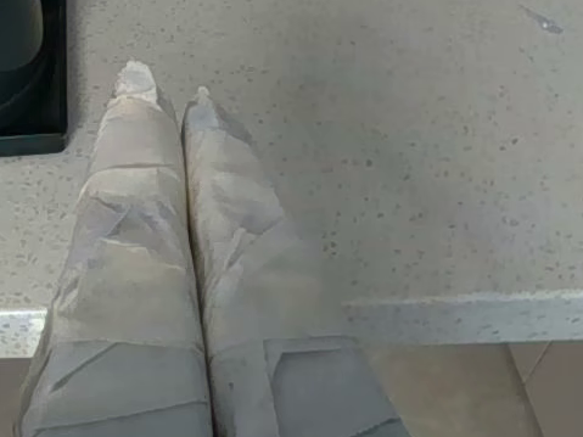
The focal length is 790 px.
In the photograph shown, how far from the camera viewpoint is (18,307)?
32.9 centimetres

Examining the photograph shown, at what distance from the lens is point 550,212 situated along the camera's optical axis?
40.3 cm

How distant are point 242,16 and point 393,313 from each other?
0.699 feet

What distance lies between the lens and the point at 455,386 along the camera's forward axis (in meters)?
1.33

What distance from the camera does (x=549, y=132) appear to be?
437mm

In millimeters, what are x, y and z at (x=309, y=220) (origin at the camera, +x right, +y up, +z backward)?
(7, -1, -383)

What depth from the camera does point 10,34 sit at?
371 mm

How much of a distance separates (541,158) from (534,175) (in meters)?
0.01

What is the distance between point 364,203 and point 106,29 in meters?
0.19

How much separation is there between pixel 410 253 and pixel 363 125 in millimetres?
83

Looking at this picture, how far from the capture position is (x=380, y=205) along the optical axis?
1.290 ft

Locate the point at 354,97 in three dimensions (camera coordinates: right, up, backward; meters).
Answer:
(0.032, 0.066, -0.440)

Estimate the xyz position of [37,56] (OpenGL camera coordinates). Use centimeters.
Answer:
(-13.8, 8.9, -40.5)

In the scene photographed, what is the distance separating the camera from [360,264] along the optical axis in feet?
1.21

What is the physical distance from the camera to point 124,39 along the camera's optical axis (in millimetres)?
450

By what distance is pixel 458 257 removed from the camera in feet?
1.24

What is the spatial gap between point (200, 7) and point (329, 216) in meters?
0.17
